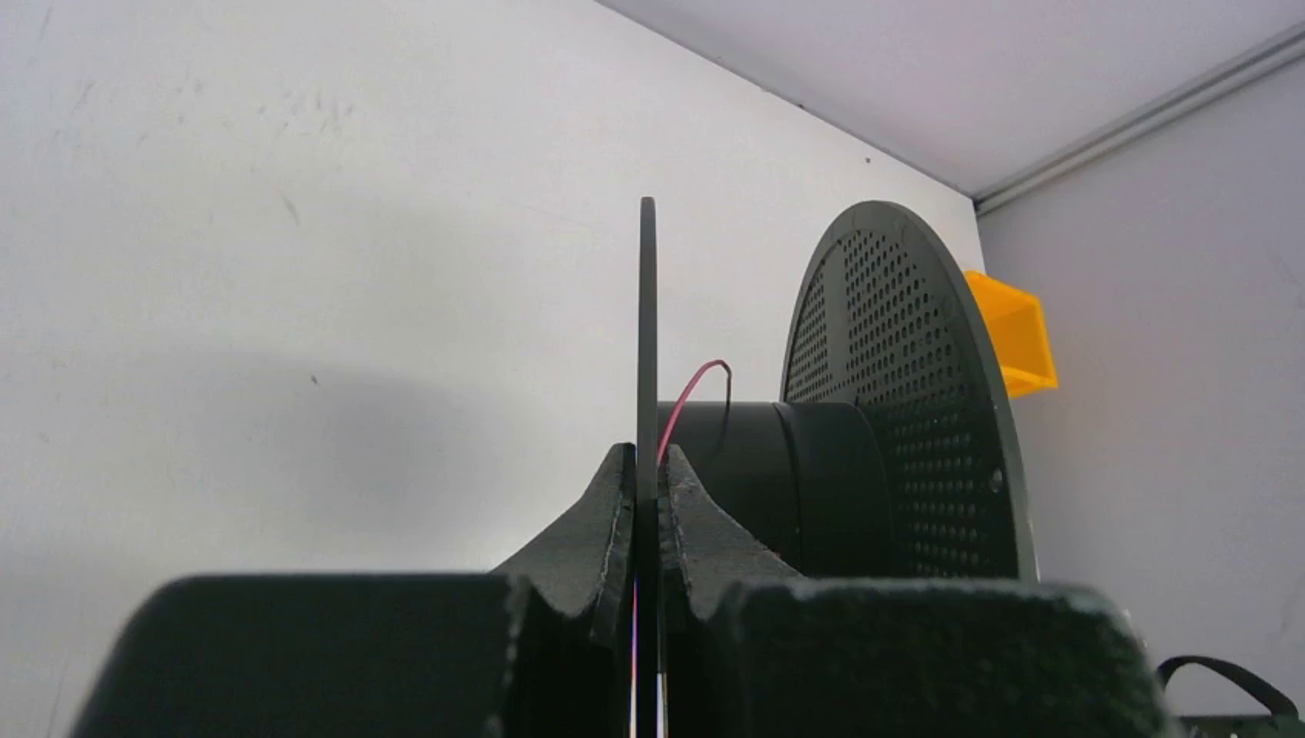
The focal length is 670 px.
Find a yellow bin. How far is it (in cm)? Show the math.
Pixel: (1008, 306)
Edges: (999, 281), (1039, 389)
Span in the image = sqrt((1039 - 999)^2 + (389 - 281)^2) = 115 px
True span ≈ 13.9 cm
Depth = focal length * true span / span in the image = 670 * 13.9 / 115 = 81.0 cm
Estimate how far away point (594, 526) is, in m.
0.094
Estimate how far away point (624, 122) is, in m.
0.622
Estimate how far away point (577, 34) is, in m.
0.621
